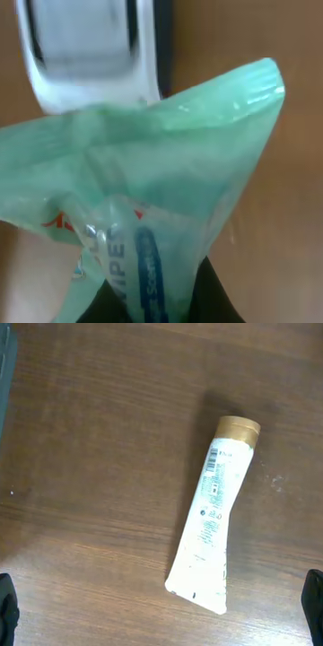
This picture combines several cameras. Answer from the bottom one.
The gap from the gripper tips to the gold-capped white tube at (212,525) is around 8.9 in.
